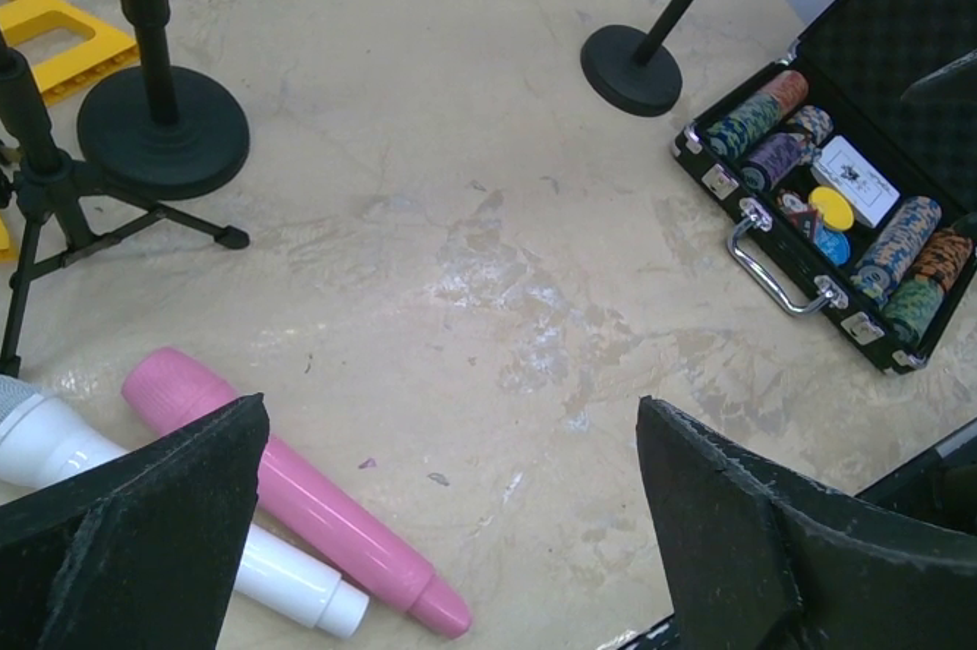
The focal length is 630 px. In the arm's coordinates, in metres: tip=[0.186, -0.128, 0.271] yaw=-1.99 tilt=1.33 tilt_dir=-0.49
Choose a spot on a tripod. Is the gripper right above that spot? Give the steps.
Tripod: pixel (32, 182)
Spot straight below the gripper: (341, 532)
Error right in the picture ≈ -0.174 m
Error up in the picture ≈ 0.148 m
Picture right, in the arm's axes = (cos(yaw), sin(yaw)) = (cos(-1.99), sin(-1.99)) = (-0.407, -0.913)
Picture up, in the arm's axes = (-sin(yaw), cos(yaw)) = (0.913, -0.407)
Move = error right × picture right + error up × picture up = -0.174 × (-0.407, -0.913) + 0.148 × (0.913, -0.407) = (0.206, 0.099) m
New position = tip + move = (0.186, -0.128) + (0.206, 0.099) = (0.392, -0.029) m
Length of the move = √(0.206² + 0.099²) = 0.229 m
Lined up (within 0.02 m)? 0.229 ≥ 0.02, so no
